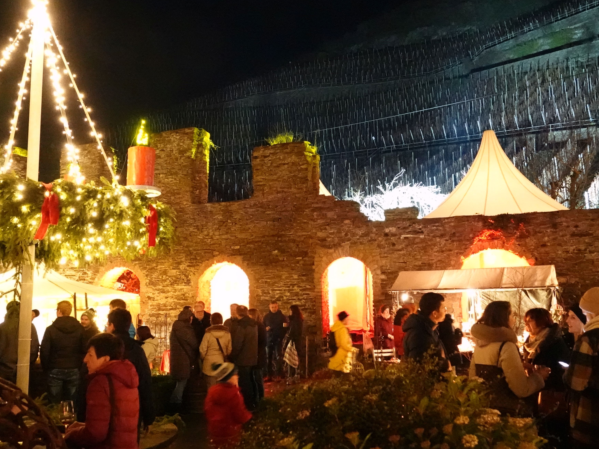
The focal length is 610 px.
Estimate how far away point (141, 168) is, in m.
5.02
